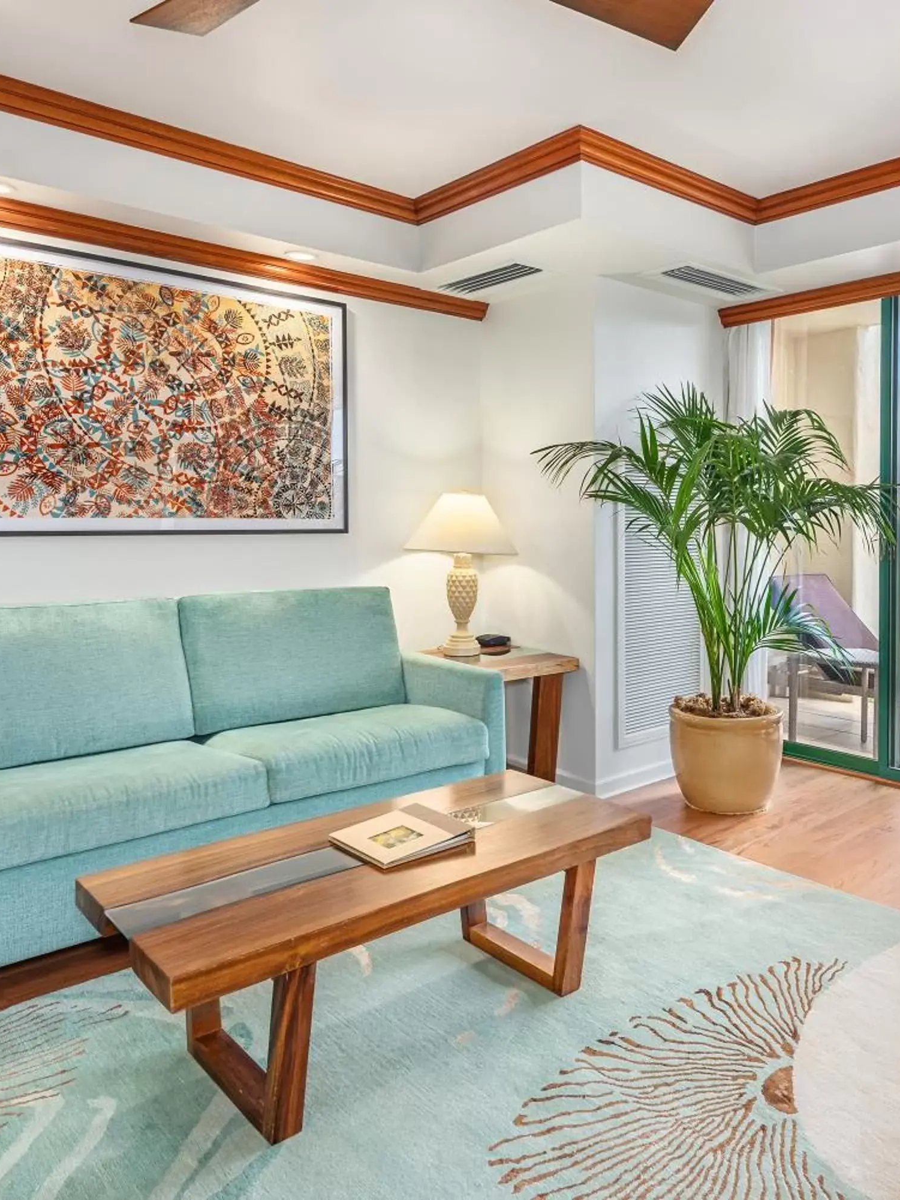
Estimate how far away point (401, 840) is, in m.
2.162
